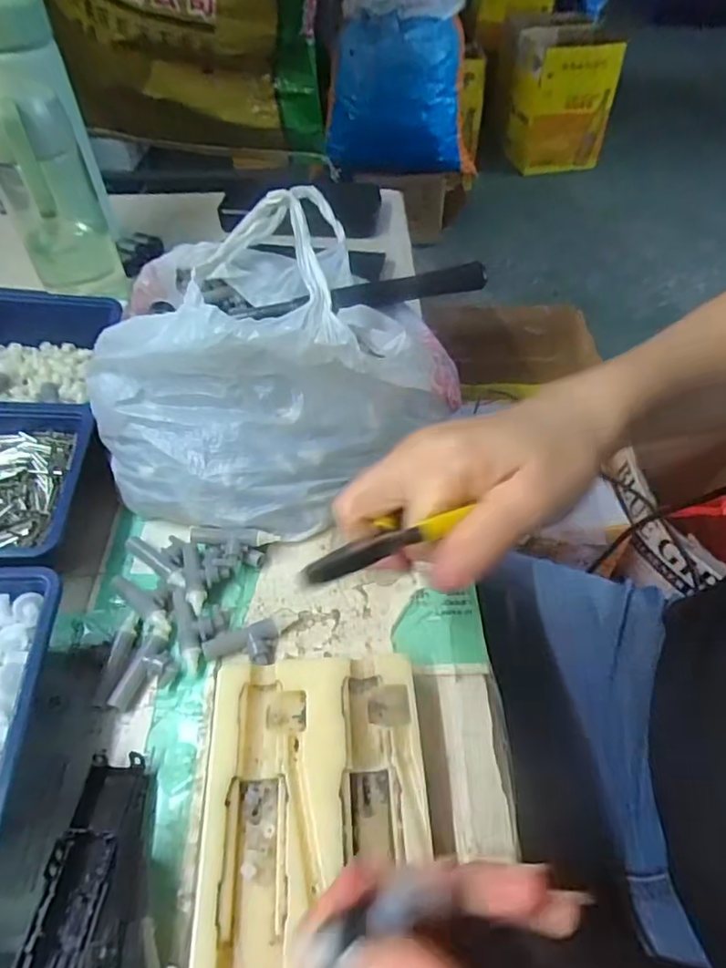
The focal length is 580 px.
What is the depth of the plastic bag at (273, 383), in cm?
36.5
